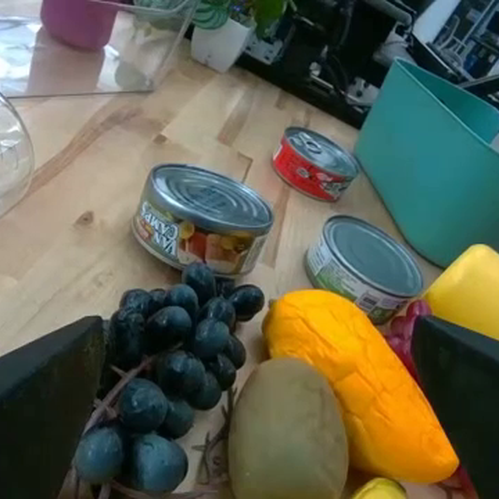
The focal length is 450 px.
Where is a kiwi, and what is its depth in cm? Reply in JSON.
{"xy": [287, 424], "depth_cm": 17.6}
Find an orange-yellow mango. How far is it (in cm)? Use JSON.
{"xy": [356, 368], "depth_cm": 21.2}
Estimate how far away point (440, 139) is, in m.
0.426
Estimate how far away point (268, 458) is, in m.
0.170
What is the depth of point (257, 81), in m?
0.649
